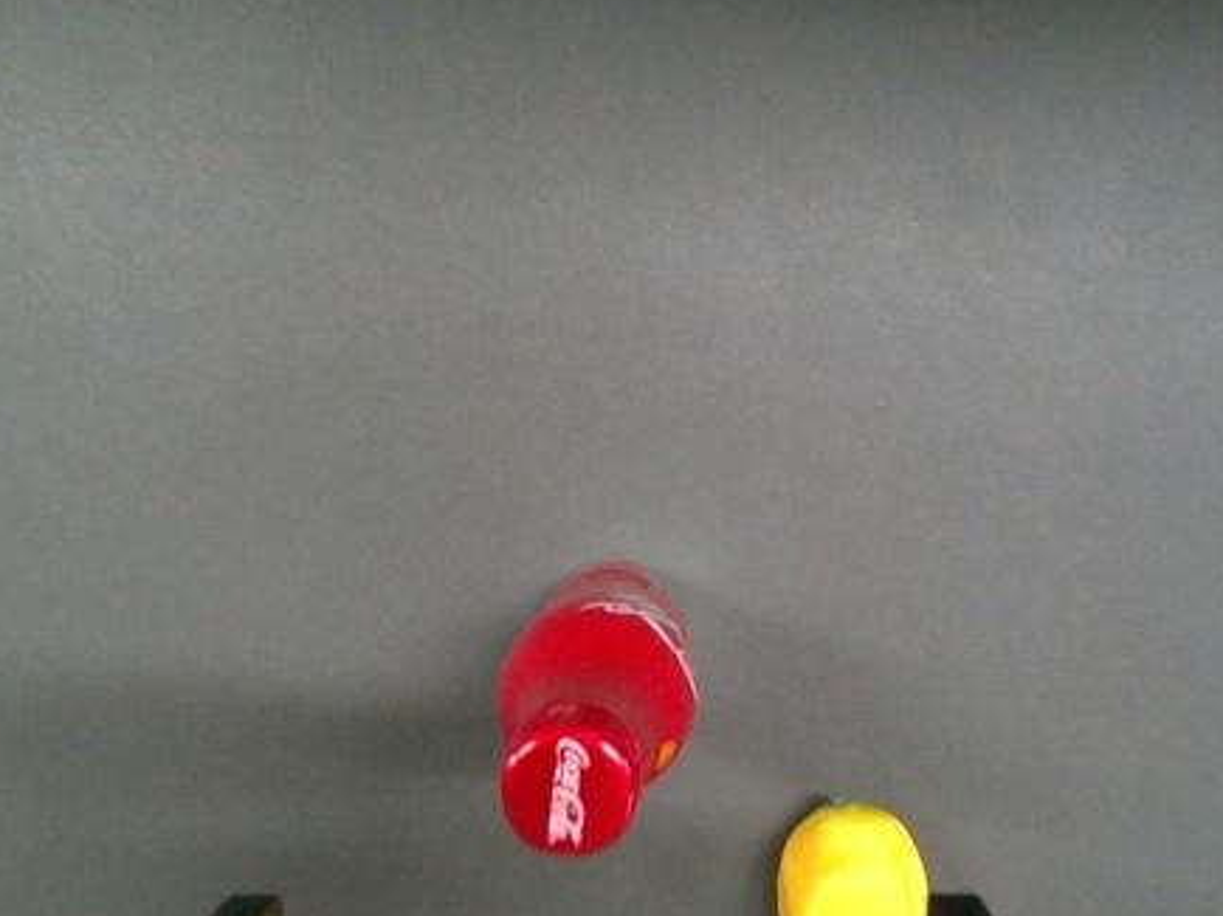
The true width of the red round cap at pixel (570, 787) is 2.6 centimeters.
